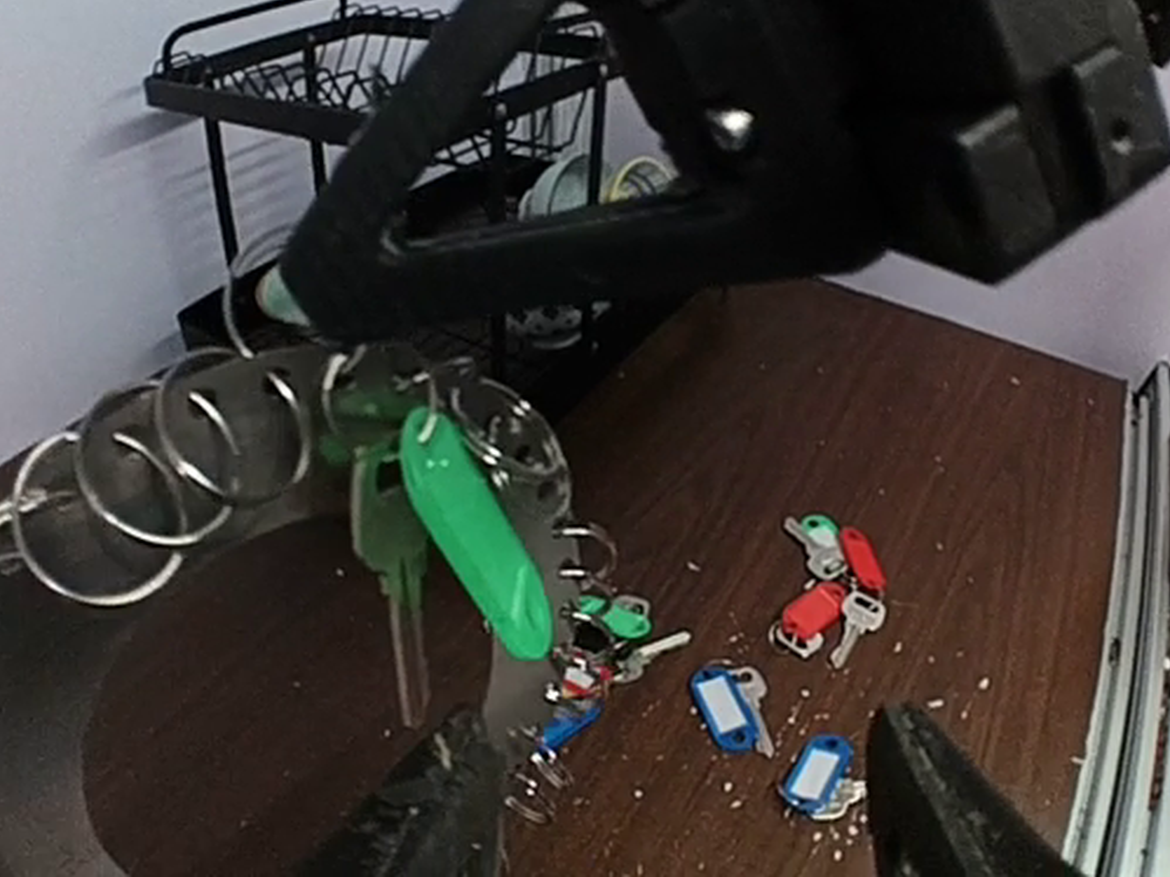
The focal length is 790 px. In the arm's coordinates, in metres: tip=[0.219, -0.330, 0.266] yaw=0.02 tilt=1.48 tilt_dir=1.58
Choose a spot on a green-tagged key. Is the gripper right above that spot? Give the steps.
Green-tagged key: pixel (477, 533)
Spot straight below the gripper: below the picture
Gap right in the picture ≈ -0.033 m
Gap up in the picture ≈ 0.031 m
Picture right, in the arm's axes = (cos(yaw), sin(yaw)) = (cos(0.02), sin(0.02)) = (1.000, 0.020)
Picture up, in the arm's axes = (-sin(yaw), cos(yaw)) = (-0.020, 1.000)
Move = gap right × picture right + gap up × picture up = -0.033 × (1.000, 0.020) + 0.031 × (-0.020, 1.000) = (-0.034, 0.030) m
Target = tip + move = (0.219, -0.330) + (-0.034, 0.030) = (0.185, -0.300) m
Distance to move = √((-0.034)² + 0.030²) = 0.045 m
Lined up (within 0.02 m)? 0.045 ≥ 0.02, so no
